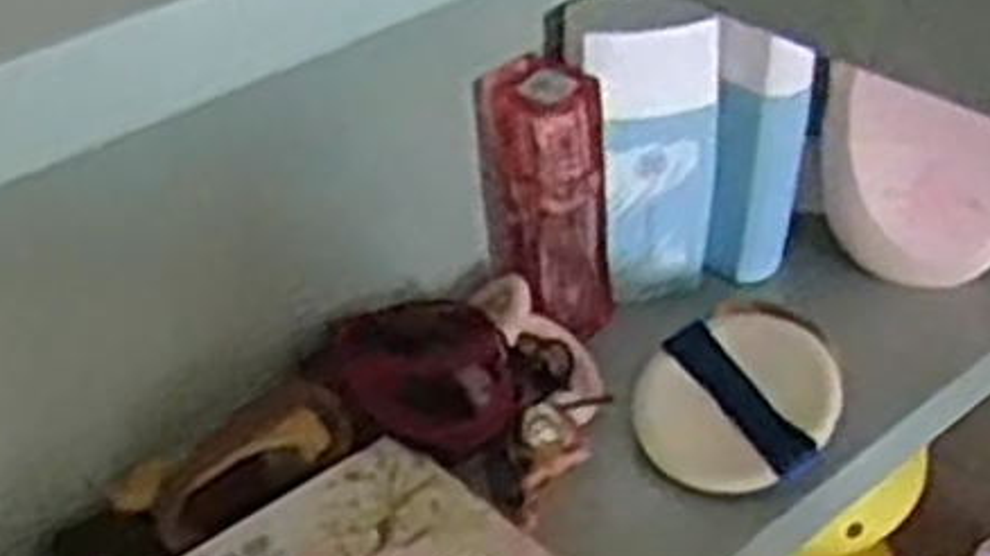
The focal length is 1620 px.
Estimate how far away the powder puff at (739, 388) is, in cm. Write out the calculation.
Opposite edges: (631, 400), (845, 400)
True size ≈ 5.5 cm
Size in pixels = 845 − 631 = 214 px
Distance = focal length × true size / size in pixels = 1620 × 5.5 / 214 = 41.6 cm
